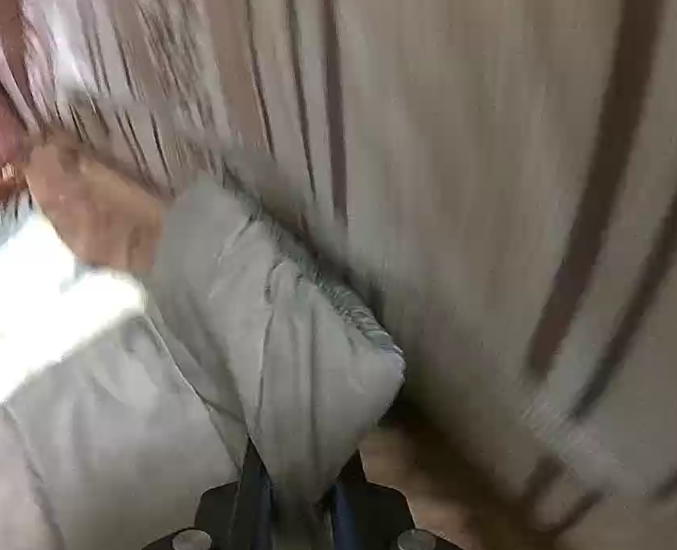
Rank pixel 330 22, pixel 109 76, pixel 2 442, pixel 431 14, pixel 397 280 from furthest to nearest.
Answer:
pixel 109 76
pixel 2 442
pixel 397 280
pixel 330 22
pixel 431 14

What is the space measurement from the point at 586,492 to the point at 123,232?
0.24 meters

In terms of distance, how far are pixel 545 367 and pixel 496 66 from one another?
5.8 centimetres

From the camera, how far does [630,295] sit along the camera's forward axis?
2.67 inches

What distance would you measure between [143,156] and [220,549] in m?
0.21

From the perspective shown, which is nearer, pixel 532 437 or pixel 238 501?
pixel 238 501

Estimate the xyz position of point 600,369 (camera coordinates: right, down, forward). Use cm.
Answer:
(4.8, 1.6, 8.0)

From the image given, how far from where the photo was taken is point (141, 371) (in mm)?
172

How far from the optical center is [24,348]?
0.21 meters

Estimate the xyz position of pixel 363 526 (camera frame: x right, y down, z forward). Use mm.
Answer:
(5, 46, 82)

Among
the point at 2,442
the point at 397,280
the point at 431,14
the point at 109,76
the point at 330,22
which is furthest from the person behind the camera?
the point at 109,76

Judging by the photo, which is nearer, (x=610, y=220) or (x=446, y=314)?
(x=610, y=220)

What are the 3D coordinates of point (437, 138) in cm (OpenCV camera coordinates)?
(1.9, -2.6, 8.9)

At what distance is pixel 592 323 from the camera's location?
0.253ft

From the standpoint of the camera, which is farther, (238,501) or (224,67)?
(224,67)

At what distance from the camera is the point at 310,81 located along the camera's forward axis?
11.2 centimetres

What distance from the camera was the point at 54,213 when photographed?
25.8 centimetres

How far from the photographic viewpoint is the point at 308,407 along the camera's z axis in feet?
0.33

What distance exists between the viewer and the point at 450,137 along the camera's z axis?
0.284 ft

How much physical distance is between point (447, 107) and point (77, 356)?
0.560 ft

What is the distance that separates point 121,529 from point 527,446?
12.4cm

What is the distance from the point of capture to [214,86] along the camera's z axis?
0.496ft

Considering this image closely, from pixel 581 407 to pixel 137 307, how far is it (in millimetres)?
194
